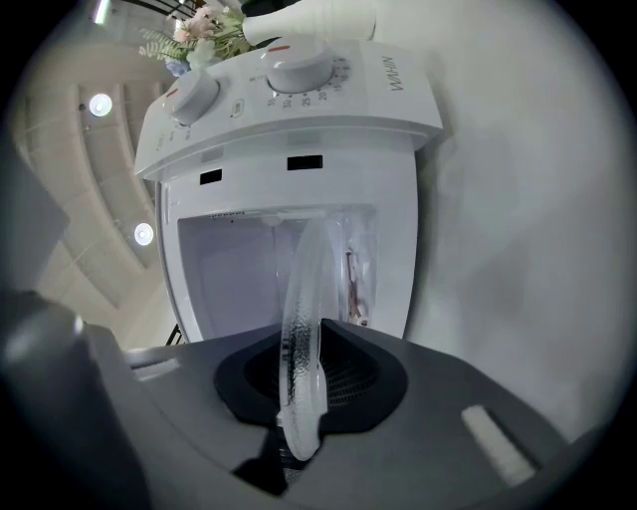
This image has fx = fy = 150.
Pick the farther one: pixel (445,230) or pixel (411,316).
pixel (411,316)
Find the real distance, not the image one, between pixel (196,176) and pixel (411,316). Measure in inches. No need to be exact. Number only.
9
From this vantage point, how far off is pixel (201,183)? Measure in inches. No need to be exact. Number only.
4
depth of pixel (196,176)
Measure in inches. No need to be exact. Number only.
4
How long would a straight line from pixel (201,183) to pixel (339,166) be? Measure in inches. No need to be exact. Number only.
4
